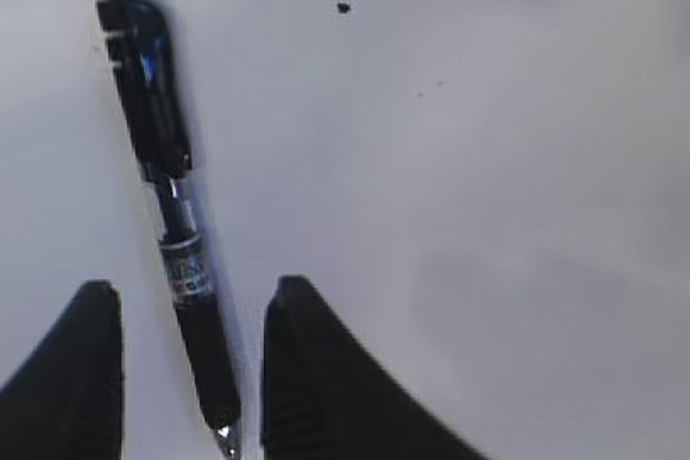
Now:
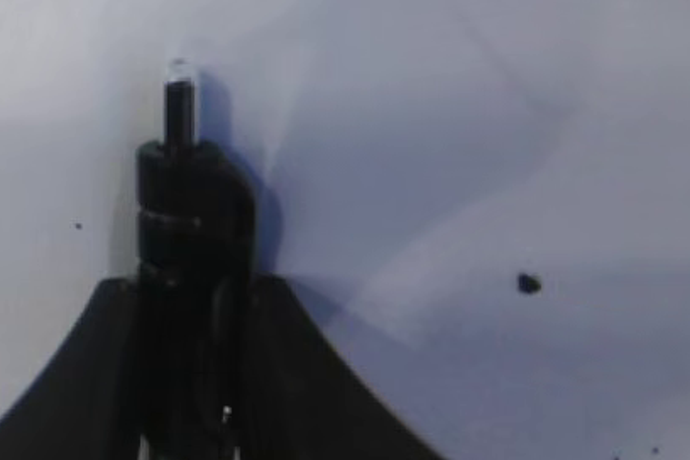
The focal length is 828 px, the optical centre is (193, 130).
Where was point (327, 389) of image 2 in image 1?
on the gripper
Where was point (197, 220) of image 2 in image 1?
[135, 30]
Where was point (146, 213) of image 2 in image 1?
[108, 34]
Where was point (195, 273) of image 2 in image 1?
[142, 60]
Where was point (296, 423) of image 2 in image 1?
on the gripper
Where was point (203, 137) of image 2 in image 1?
out of view
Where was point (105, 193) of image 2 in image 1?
[86, 37]
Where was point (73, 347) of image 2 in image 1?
on the gripper
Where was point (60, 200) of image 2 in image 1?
[62, 48]
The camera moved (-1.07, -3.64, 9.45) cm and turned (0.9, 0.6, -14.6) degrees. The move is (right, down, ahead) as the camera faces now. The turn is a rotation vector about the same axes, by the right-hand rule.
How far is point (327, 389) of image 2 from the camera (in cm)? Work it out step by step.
Match in image 1: it moves with the camera, so can't triangulate
Estimated depth ≈ 8.6 cm
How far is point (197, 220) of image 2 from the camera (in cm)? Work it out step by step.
Match in image 1: (135, 30)
Lens distortion: small
Without the rotation = (135, 30) rotated by (-0.9, -0.6, 14.6) degrees = (152, 31)
Disparity in y = 31 - 220 = -189 px
Pixels from centre = 31 - 130 = -99 px
Depth = (focal length × move down - pixels from centre × move ahead) / disparity = (828 × (-3.64) - (-99) × 9.45) / (-189) = (-3013.92 - (-935.55)) / (-189) = -2078.37 / (-189) = 11.0 cm
